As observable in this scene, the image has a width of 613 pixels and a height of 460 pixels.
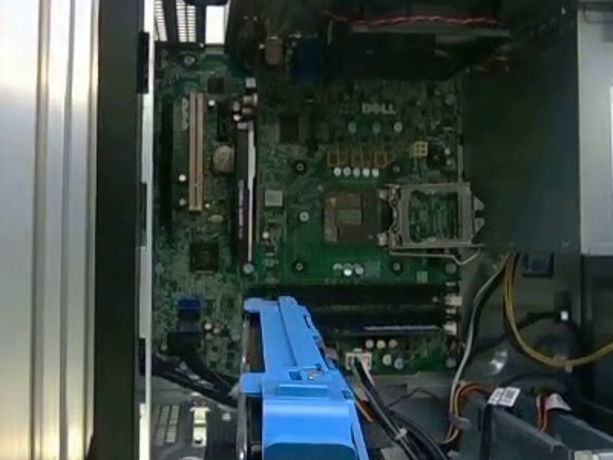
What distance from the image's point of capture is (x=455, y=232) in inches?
18.65

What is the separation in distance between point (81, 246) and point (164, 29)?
172mm

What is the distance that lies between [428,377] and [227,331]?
0.528 feet

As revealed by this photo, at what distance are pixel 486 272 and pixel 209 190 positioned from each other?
0.228 metres

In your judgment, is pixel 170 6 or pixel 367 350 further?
pixel 367 350

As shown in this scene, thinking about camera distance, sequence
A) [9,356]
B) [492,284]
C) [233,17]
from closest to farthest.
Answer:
1. [233,17]
2. [9,356]
3. [492,284]

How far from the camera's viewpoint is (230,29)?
16.26 inches

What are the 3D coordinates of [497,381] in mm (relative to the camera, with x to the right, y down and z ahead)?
(147, 117, 486)

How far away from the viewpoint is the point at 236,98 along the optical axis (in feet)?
1.483

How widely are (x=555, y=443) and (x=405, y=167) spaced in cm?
21.7

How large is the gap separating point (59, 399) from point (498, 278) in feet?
1.135

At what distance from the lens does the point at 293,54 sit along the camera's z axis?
0.445 meters

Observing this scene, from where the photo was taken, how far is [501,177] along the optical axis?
0.431 m

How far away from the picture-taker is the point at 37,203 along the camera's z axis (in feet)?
1.458

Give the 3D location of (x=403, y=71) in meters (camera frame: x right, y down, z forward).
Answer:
(0.063, -0.103, 0.399)

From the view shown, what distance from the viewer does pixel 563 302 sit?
508 millimetres

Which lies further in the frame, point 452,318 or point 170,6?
point 452,318

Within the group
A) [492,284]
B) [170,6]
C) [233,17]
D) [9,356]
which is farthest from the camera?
[492,284]

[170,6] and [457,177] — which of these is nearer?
[170,6]

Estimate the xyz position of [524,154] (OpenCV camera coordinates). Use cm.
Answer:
(14.0, -4.9, 40.2)

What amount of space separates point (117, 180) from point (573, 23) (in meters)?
0.266

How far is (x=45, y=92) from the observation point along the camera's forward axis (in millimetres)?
447

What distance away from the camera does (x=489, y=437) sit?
1.369ft
